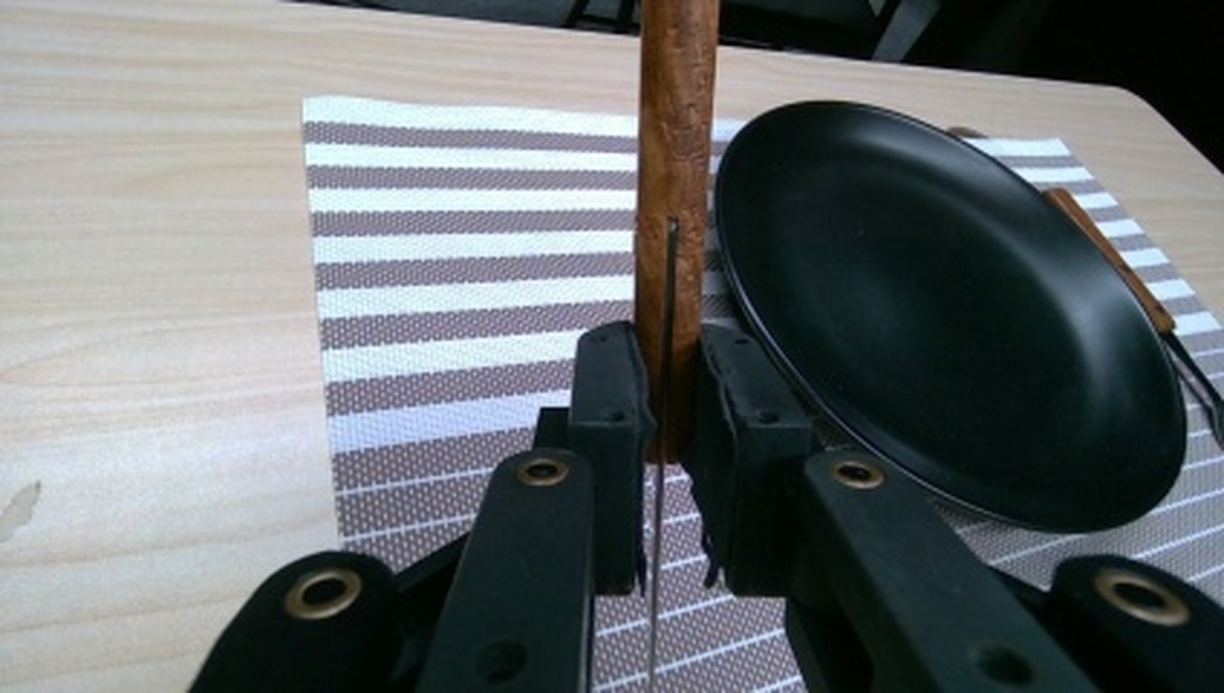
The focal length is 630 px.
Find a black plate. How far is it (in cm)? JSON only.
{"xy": [936, 304], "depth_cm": 27.2}
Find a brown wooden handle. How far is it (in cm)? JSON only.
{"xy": [679, 148], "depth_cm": 9.1}
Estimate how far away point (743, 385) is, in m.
0.088
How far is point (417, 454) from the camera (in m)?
0.180
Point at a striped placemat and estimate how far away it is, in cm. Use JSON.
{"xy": [466, 290], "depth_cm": 21.5}
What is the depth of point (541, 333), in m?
0.215
